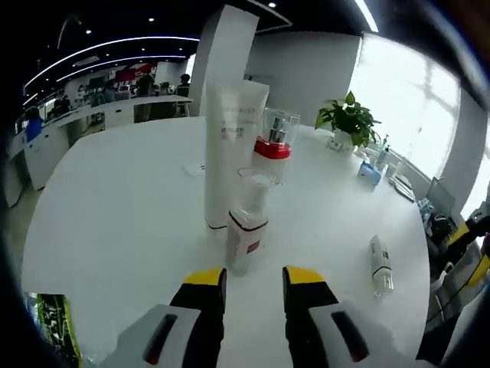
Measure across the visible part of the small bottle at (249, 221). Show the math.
Physical size ≈ 3.3 cm
Opposite edges: (228, 217), (266, 225)
Size in pixels = sqrt((266 - 228)^2 + (225 - 217)^2) = 39 px
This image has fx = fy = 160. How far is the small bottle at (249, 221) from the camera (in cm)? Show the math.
Distance = focal length * physical size / size in pixels = 160 * 3.3 / 39 = 13.5 cm
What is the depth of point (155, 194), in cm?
25.0
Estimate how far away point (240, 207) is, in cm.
13.1
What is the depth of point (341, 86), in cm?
168.7
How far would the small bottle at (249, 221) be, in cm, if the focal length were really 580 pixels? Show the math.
Distance = focal length * physical size / size in pixels = 580 * 3.3 / 39 = 49.1 cm
